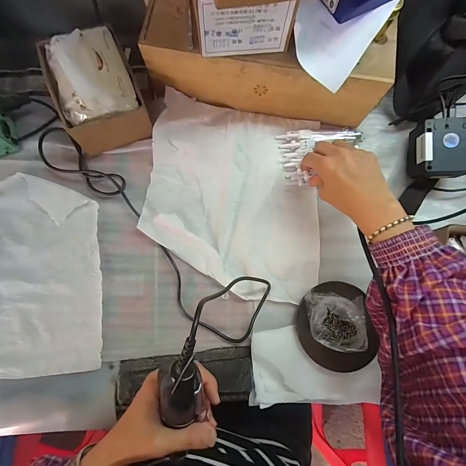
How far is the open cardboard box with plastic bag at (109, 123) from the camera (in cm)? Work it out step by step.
Edge pixels: (79, 30), (118, 147)
True span ≈ 18.1 cm
Span in the image = √((118 - 79)² + (147 - 30)²) = 123 px
Focal length ≈ 260 px
Depth = focal length · true span / span in the image = 260 · 18.1 / 123 = 38.3 cm
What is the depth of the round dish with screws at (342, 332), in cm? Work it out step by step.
Edge pixels: (338, 281), (338, 372)
True span ≈ 12.3 cm
Span in the image = 372 - 281 = 91 px
Depth = focal length · true span / span in the image = 260 · 12.3 / 91 = 35.1 cm
